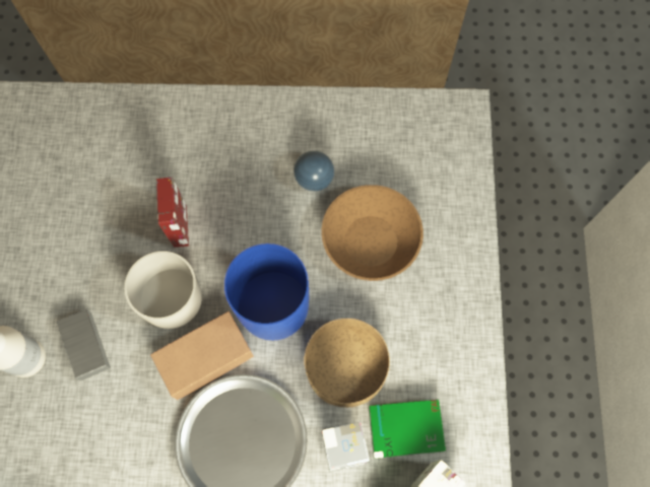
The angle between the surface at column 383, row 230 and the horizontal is 0 deg.
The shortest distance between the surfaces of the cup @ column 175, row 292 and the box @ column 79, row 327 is 0.059 m.
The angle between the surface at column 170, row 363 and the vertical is 90 deg.
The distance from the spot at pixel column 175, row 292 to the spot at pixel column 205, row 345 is 0.099 m.
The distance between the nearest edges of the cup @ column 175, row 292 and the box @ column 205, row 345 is 0.021 m.
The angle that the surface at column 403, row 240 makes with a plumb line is 45 deg.
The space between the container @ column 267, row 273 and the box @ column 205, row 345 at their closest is 0.005 m.
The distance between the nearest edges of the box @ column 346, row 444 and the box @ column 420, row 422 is 0.015 m.
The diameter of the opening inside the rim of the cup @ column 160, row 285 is 0.083 m.
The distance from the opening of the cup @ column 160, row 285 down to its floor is 0.062 m.
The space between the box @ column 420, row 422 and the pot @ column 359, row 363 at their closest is 0.006 m.
